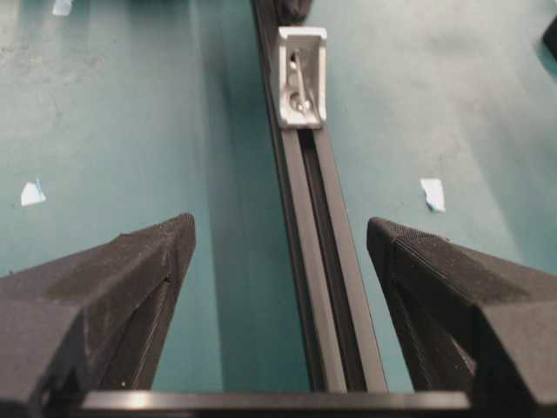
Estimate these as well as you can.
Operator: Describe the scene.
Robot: Two dark gripper fingers reach in from the lower corners over a teal-green surface. Between them runs a long dark grooved rail with a small silvery metal piece on it. A few small pale scraps lie on the surface.
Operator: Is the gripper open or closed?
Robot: The gripper is open.
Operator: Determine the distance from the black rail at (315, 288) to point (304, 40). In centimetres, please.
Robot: 10.0 cm
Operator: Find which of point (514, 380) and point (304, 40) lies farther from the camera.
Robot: point (304, 40)
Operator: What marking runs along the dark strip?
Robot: A lengthwise groove
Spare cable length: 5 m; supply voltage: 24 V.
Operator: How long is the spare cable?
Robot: The spare cable is 5 m long.
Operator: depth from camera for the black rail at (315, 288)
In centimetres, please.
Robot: 18.5 cm
